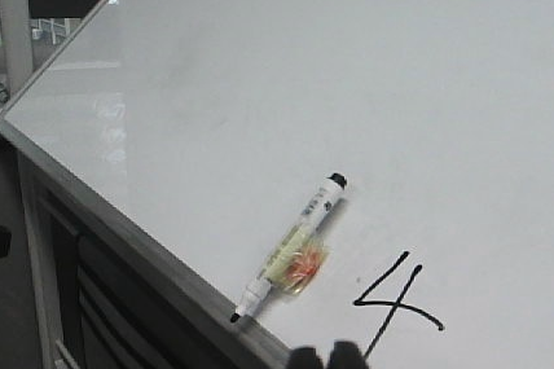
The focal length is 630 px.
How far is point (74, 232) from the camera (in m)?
0.88
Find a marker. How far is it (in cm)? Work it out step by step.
Pixel: (330, 192)
Opposite edges: (233, 322), (342, 175)
Size in the image = sqrt((342 - 233)^2 + (322 - 175)^2) = 183 px
Actual size: about 13.1 cm
Distance from the camera = focal length * actual size / size in the image = 630 * 13.1 / 183 = 45.1 cm
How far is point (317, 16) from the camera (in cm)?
62.7
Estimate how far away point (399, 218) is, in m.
0.44
